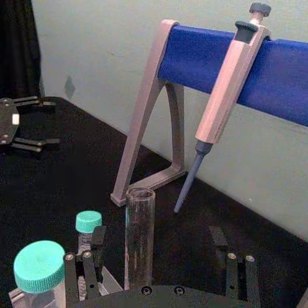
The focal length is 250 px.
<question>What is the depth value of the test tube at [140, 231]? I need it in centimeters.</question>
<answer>Estimated at 15.5 cm.</answer>
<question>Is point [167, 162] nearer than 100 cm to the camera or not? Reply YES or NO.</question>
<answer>YES</answer>
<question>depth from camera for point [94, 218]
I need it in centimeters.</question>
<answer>Maybe 21.2 cm.</answer>
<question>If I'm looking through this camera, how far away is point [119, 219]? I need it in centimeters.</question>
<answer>It's 38.6 cm away.</answer>
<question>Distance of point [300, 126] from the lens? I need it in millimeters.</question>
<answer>350 mm.</answer>
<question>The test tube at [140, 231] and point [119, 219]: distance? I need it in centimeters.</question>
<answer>It's about 24.1 cm.</answer>
